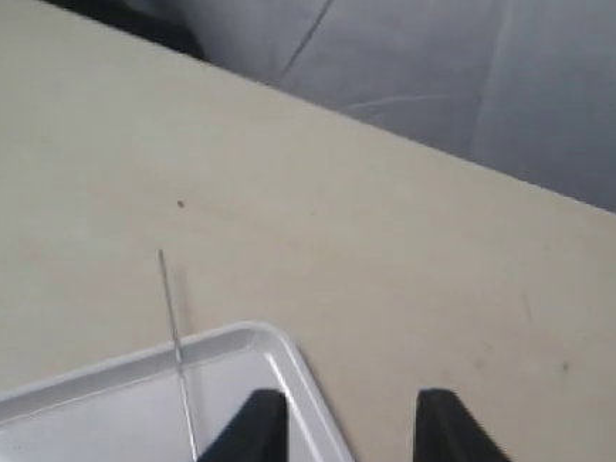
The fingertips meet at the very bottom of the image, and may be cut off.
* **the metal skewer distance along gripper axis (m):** 0.330
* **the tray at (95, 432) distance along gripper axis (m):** 0.245
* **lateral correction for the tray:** left
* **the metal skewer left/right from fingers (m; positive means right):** -0.122
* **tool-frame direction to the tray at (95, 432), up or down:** down
